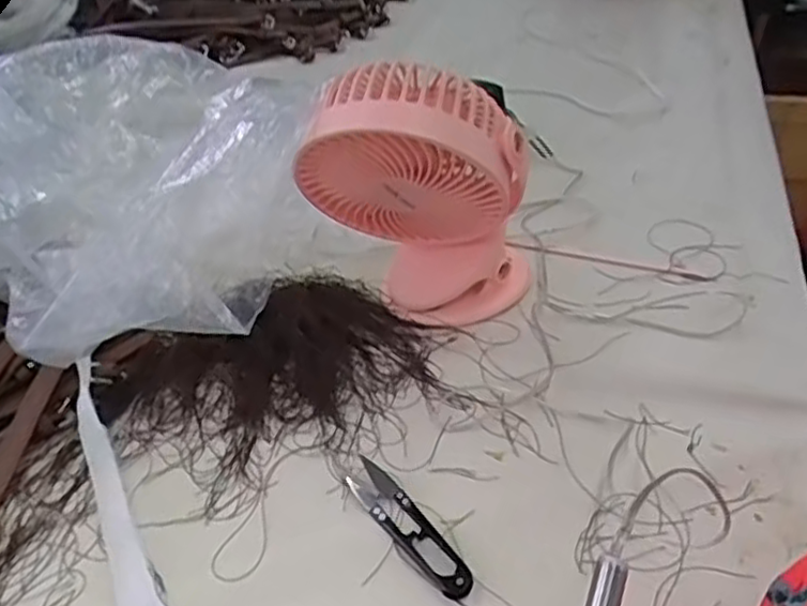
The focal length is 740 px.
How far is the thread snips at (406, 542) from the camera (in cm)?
41.0
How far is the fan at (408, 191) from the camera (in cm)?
49.6
